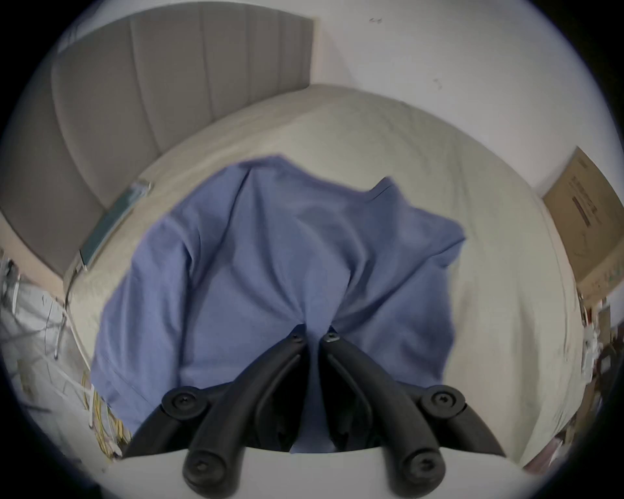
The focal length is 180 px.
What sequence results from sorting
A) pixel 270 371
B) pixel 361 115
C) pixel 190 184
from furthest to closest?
pixel 361 115 → pixel 190 184 → pixel 270 371

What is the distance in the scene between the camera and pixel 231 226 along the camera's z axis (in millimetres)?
176

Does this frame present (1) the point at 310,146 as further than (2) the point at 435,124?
No

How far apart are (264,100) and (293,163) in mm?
408

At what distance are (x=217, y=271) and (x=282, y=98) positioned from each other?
567mm

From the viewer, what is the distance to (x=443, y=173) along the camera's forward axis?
27.1 cm

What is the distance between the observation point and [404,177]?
0.242 metres

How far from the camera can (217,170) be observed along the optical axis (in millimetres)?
224

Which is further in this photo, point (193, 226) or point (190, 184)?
point (190, 184)

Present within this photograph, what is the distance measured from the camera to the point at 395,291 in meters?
0.152

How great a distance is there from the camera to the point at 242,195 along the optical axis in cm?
19.3

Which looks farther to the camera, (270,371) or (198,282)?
(198,282)

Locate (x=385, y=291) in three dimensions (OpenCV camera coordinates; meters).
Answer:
(0.063, 0.036, 0.151)

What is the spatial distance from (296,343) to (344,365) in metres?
0.027

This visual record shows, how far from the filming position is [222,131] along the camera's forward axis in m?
0.302

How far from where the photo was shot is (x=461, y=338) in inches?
5.07

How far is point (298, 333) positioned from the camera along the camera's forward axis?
0.096 metres

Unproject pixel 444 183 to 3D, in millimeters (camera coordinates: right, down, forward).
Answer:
(226, -114, 251)

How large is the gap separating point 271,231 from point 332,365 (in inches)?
5.20

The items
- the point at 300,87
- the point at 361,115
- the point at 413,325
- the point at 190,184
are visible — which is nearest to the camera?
the point at 413,325

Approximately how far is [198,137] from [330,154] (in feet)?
0.941

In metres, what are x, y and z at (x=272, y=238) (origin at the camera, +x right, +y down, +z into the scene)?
(-0.037, -0.011, 0.170)

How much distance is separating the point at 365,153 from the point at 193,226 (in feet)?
0.879
